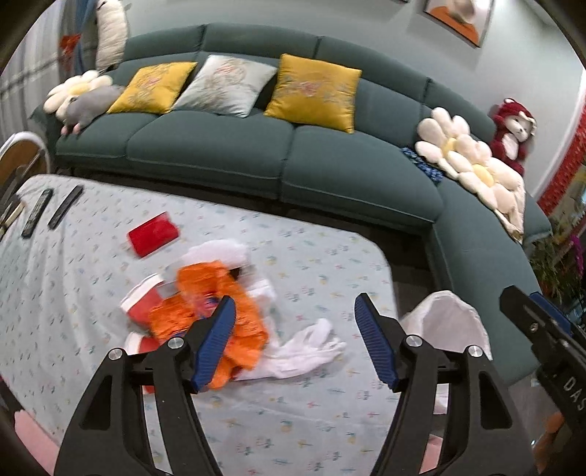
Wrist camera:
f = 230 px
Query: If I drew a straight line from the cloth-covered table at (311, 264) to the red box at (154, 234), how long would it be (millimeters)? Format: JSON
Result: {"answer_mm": 293}
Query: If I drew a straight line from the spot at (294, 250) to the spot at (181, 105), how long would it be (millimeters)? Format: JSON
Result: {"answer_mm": 991}
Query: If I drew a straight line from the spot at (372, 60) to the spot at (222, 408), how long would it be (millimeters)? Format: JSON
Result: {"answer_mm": 1542}
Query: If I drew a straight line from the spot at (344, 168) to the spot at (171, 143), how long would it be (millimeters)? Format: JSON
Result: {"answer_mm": 673}
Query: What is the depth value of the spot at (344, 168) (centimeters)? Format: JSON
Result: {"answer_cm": 78.7}
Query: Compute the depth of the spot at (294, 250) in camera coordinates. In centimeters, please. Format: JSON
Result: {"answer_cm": 42.3}
